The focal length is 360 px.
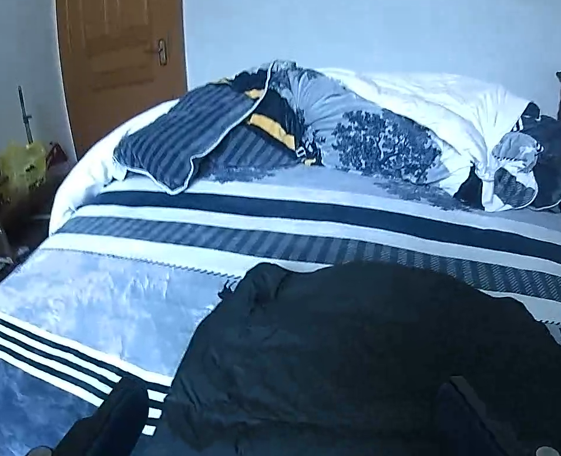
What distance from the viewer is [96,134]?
2.30 metres

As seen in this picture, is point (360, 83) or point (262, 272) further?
point (360, 83)

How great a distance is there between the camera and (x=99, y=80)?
207.9 cm

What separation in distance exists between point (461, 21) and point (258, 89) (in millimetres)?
1377

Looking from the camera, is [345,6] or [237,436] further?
[345,6]

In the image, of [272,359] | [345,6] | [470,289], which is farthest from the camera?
[345,6]

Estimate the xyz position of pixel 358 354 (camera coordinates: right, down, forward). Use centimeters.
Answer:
(8.0, 12.8, 34.8)

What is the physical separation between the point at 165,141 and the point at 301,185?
1.359 feet

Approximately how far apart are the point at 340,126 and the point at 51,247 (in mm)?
838

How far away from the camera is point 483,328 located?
36.9 centimetres

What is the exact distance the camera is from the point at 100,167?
1.05m

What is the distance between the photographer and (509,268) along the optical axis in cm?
62.5

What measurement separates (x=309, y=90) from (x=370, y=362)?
937mm

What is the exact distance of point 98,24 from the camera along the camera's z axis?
1.88 metres

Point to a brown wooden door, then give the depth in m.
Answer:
[120,10], 1.818 m

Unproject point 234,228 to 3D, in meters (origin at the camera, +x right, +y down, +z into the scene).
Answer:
(-0.098, 0.000, 0.760)

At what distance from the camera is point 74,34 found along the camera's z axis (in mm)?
1914

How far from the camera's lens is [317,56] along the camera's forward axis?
186.4cm
